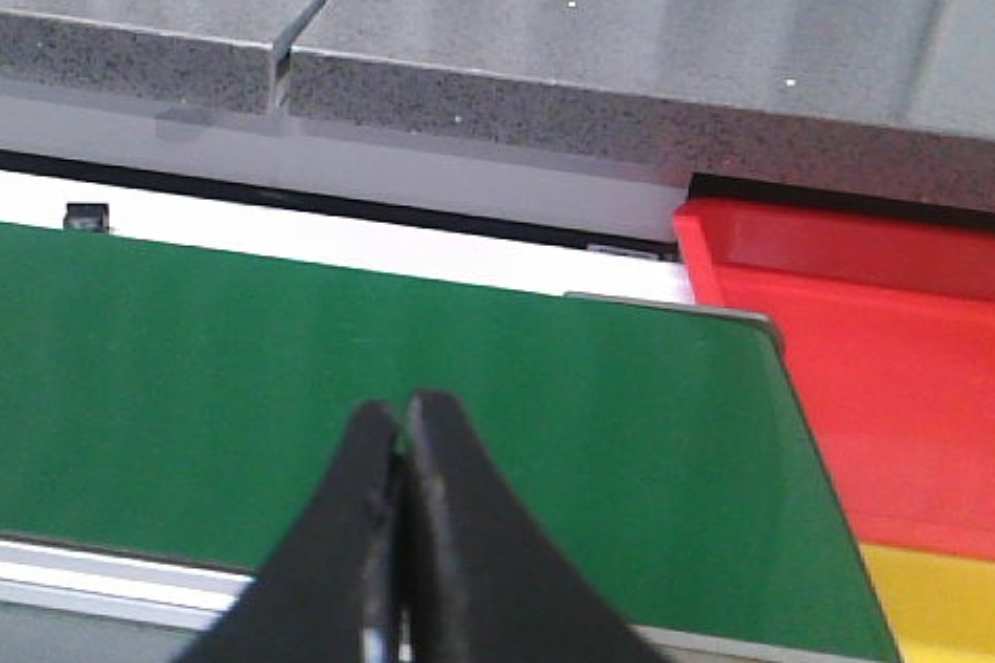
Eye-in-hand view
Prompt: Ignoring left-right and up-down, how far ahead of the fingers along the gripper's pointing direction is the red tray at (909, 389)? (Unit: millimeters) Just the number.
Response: 306

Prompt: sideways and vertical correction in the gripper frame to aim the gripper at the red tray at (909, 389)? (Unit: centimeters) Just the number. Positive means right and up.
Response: (22.1, -17.1)

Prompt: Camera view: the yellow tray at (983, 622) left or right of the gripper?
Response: right

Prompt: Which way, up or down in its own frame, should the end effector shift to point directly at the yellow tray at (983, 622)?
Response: down

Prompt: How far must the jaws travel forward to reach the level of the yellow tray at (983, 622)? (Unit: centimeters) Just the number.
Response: 16.4

